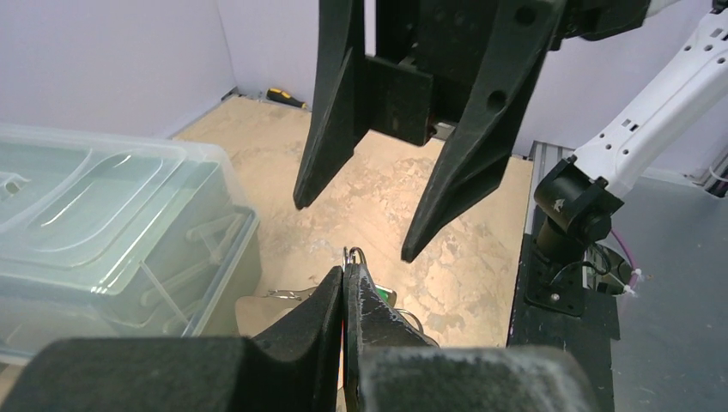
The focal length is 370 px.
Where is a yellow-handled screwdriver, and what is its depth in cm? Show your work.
Pixel: (276, 94)
Edges: (267, 92), (304, 102)
Apparent size = √((304 - 267)² + (102 - 92)²) = 38 px
Physical size ≈ 9.7 cm
Depth = focal length × physical size / apparent size = 370 × 9.7 / 38 = 94.4 cm
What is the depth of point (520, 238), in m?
0.568
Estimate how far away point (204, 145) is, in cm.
37.3
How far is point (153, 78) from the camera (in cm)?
72.7
